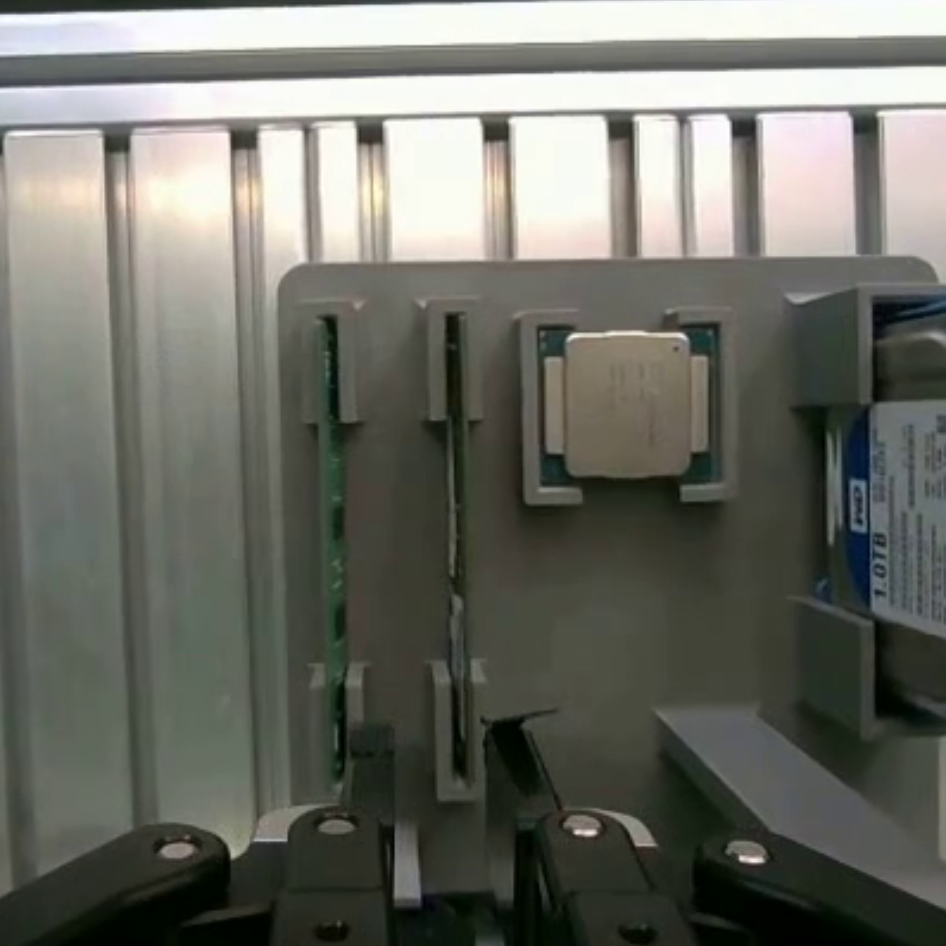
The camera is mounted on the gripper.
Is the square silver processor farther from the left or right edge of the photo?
left
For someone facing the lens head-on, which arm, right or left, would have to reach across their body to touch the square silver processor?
right
